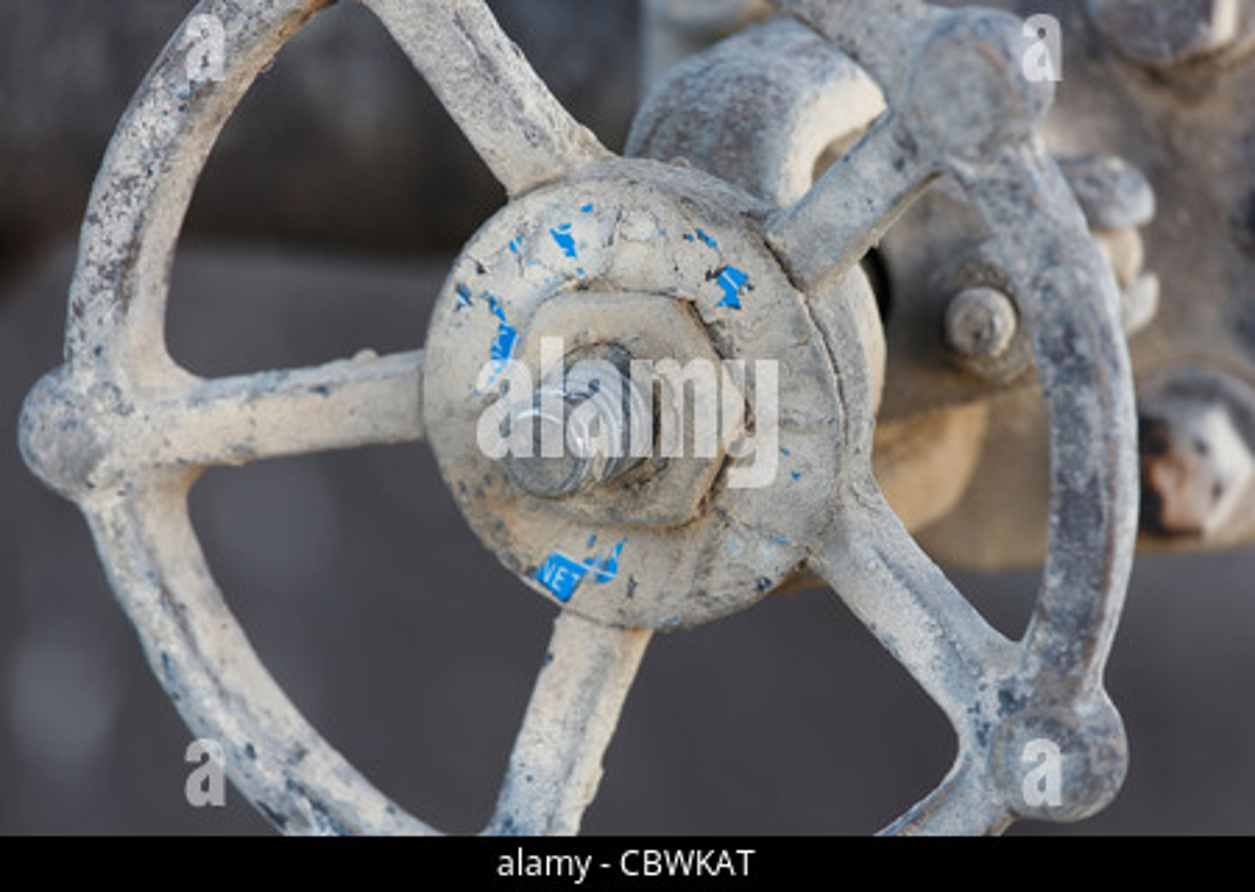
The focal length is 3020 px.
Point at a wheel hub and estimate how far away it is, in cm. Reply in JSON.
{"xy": [676, 363], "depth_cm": 52.5}
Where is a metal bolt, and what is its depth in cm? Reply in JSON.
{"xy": [578, 430], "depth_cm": 50.4}
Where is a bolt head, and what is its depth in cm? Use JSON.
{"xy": [980, 324], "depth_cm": 61.0}
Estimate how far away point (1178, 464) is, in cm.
64.6
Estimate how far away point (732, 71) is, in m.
0.585
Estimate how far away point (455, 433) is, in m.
0.550
